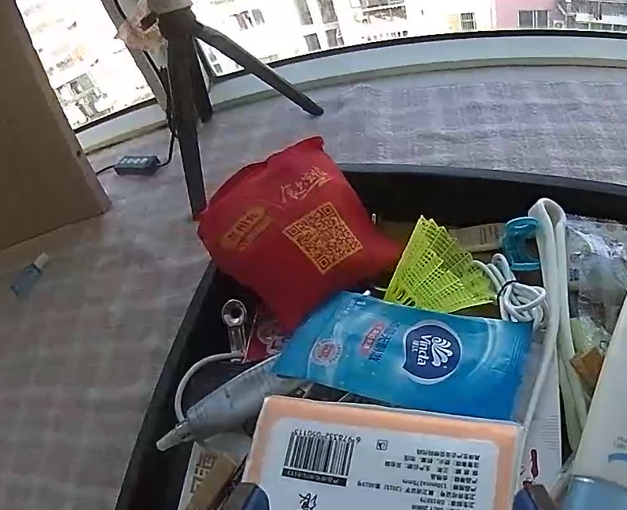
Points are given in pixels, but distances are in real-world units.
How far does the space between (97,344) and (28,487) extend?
13.6 cm

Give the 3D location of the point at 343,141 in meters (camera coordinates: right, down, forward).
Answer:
(0.025, -0.105, 0.443)

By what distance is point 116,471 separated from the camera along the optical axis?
1.002 ft

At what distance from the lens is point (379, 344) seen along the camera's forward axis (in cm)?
23.6

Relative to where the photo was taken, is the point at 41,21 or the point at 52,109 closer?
the point at 52,109

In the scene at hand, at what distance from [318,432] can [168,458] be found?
0.407 feet

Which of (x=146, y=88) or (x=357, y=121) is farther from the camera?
(x=146, y=88)

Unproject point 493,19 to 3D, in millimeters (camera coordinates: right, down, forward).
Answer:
(178, -266, 463)

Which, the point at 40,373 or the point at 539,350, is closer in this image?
the point at 539,350

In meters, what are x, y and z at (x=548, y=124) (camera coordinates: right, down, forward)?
(0.202, -0.127, 0.393)

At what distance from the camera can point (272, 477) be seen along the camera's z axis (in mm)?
181

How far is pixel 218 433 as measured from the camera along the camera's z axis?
240mm

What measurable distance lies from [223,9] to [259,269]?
0.365m

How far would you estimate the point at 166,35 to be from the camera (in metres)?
0.375

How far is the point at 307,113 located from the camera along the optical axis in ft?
1.628

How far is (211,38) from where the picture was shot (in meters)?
0.392

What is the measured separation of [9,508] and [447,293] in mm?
388

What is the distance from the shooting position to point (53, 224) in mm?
523

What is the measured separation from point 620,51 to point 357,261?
40.3 centimetres

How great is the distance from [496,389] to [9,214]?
57.0 centimetres

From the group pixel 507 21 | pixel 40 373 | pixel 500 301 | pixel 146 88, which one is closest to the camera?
pixel 500 301

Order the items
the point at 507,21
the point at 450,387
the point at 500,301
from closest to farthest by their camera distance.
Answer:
the point at 450,387, the point at 500,301, the point at 507,21

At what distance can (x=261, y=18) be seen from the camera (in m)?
0.503
